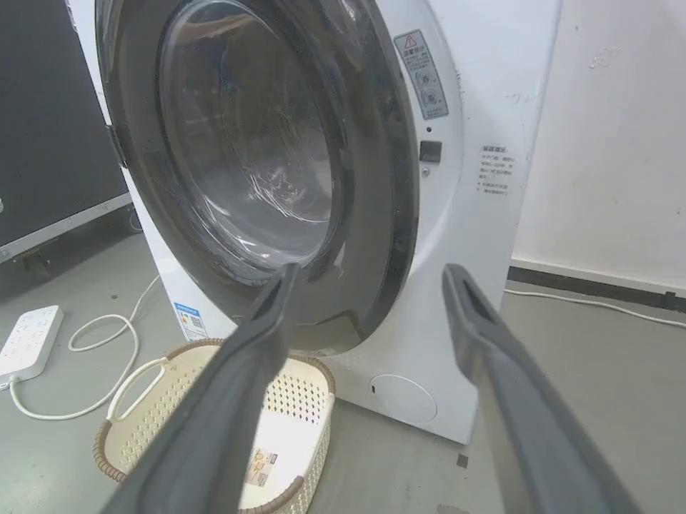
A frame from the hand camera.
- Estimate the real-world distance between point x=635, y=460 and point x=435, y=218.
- 0.541 meters.
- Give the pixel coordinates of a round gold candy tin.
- Round gold candy tin not found.
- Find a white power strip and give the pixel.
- x=26, y=341
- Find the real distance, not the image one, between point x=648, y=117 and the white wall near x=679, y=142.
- 0.082 meters.
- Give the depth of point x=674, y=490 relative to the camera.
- 0.476 meters.
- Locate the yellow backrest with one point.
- Not in view.
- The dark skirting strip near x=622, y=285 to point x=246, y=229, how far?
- 0.878 meters.
